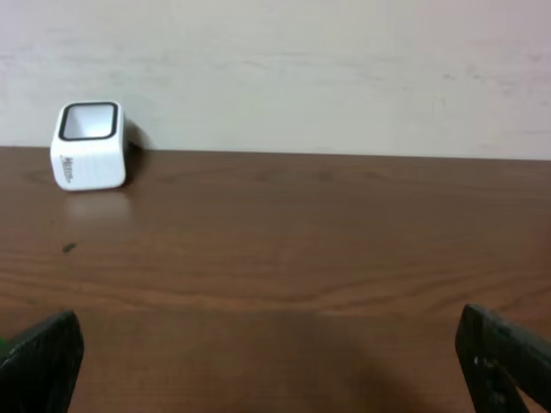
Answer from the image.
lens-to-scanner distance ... 47 centimeters
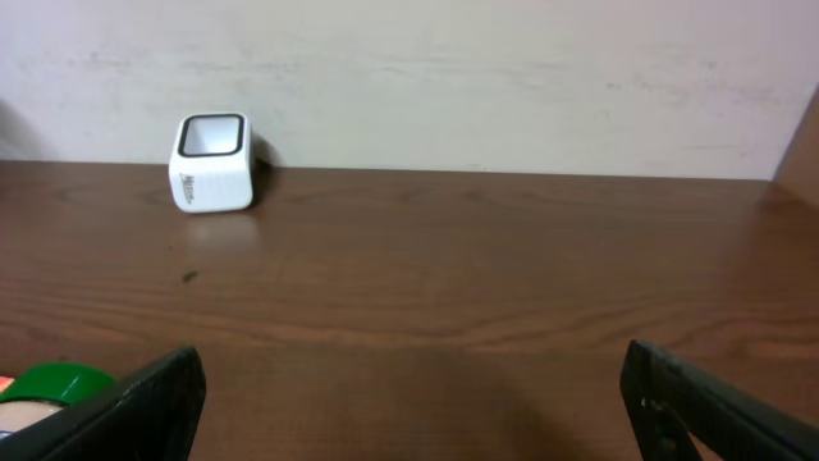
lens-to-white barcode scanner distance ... 47 centimeters
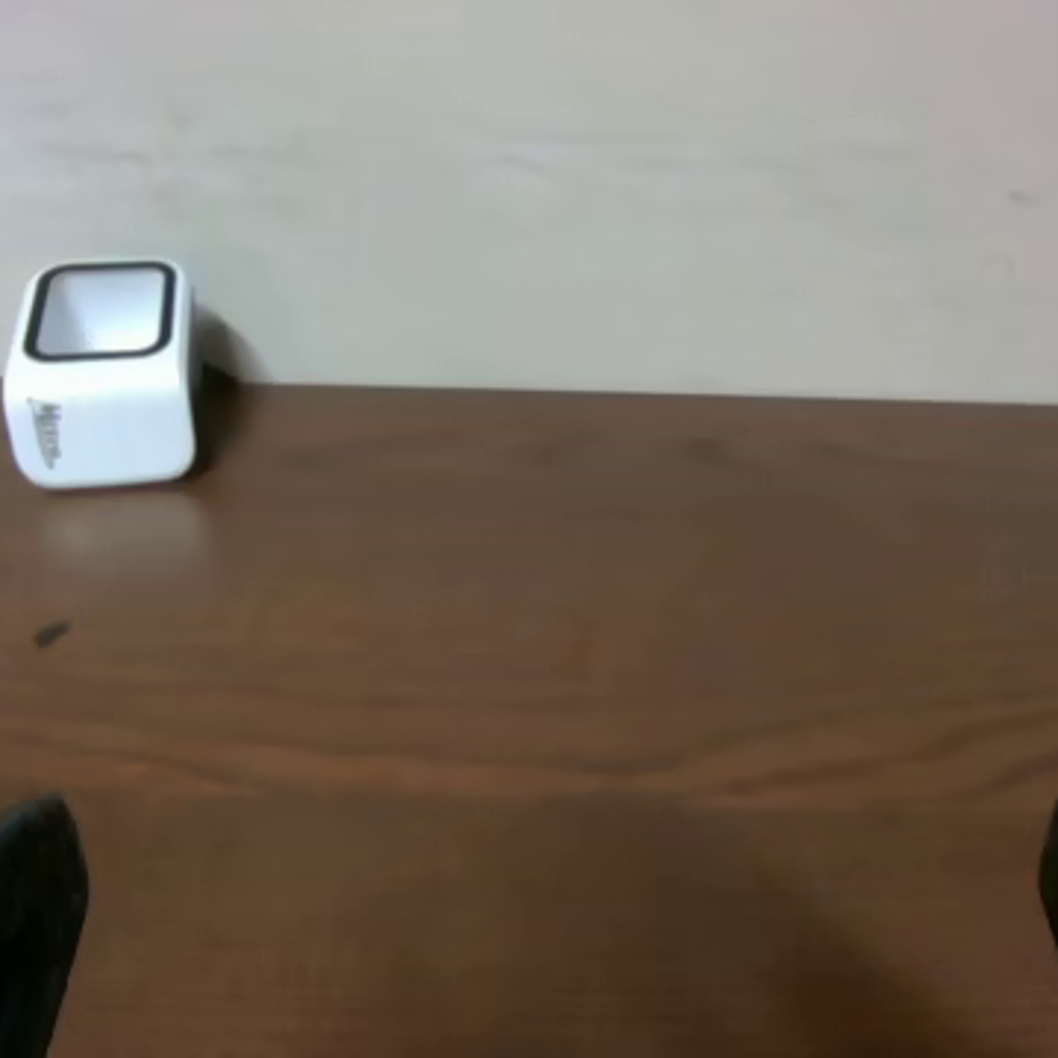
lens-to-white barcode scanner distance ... 47 centimeters
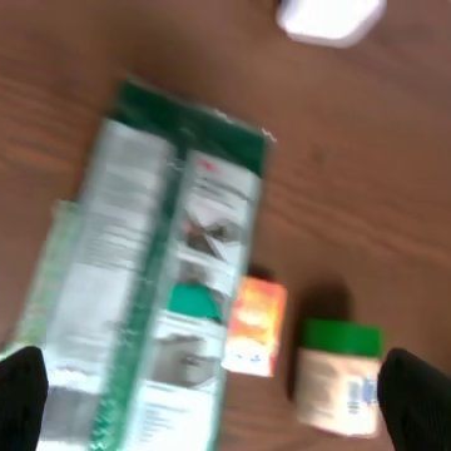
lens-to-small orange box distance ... 33 centimeters
